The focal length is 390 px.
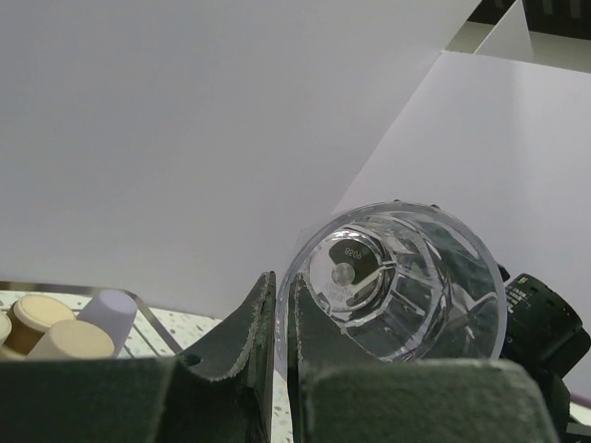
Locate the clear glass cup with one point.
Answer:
[397,286]

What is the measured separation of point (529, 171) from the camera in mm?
773

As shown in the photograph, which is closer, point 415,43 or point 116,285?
point 116,285

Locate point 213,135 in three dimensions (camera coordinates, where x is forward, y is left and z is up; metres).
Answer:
(0.735, 0.154, 0.162)

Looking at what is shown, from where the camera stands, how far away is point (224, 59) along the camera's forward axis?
67.6 cm

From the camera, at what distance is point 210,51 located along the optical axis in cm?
65.5

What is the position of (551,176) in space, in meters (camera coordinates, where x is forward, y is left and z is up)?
(0.745, -0.508, 0.089)

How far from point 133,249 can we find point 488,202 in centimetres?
72.8

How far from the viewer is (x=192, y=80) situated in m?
0.661

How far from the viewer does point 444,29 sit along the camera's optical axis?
98.6 centimetres

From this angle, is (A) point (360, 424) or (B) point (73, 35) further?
(B) point (73, 35)

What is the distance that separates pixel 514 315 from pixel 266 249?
72.7 centimetres

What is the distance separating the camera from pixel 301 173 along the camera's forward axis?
92.3cm

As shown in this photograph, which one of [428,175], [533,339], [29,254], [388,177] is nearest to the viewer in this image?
[533,339]

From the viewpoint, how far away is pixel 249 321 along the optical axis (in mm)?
102

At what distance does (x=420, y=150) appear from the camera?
0.948 metres

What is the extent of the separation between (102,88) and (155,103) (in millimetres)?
83

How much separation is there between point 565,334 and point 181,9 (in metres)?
0.643
